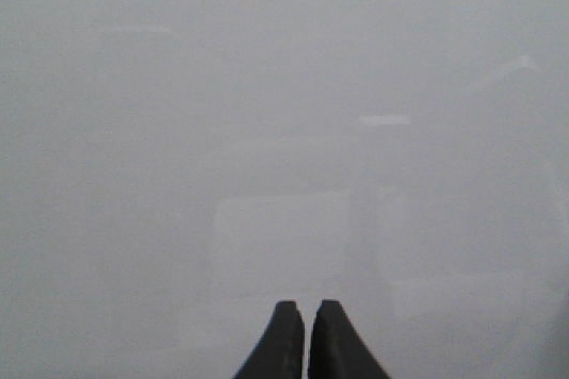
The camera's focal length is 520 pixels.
Q: gripper axis vs the board at (287,115): inside 2.9 centimeters? Write 1 for yes and 0 for no.
A: 1
Q: Still short of the board at (287,115) after the jaws advance 30 centimeters straight ahead? Write 1 for yes and 0 for no.
A: 0
